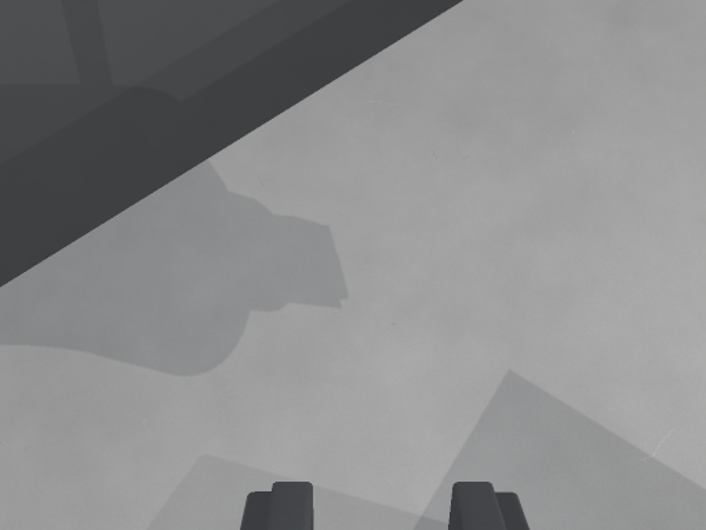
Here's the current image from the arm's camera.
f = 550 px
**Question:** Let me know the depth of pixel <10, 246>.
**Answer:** 384 mm.

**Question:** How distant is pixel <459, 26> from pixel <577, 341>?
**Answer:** 162 mm.

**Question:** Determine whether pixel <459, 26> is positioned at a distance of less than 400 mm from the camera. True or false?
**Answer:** True.

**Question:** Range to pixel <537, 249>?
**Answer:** 222 mm.

